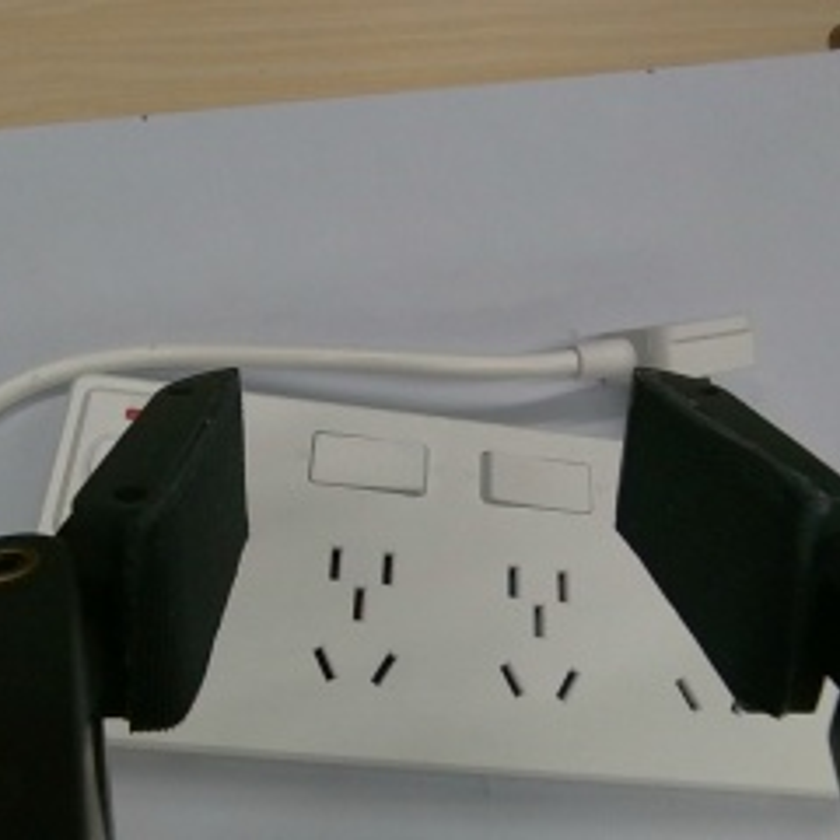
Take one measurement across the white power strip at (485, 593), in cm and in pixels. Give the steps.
Physical size ≈ 8.3 cm
Endpoints: (471, 769), (499, 427)
Size in pixels = √((499 - 471)² + (769 - 427)²) = 343 px
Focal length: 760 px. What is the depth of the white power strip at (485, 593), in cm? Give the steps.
Distance = focal length × physical size / size in pixels = 760 × 8.3 / 343 = 18.4 cm
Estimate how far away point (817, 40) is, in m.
0.365
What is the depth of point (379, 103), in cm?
27.6
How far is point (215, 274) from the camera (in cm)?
23.7
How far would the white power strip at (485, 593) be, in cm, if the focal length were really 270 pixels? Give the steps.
Distance = focal length × physical size / size in pixels = 270 × 8.3 / 343 = 6.5 cm
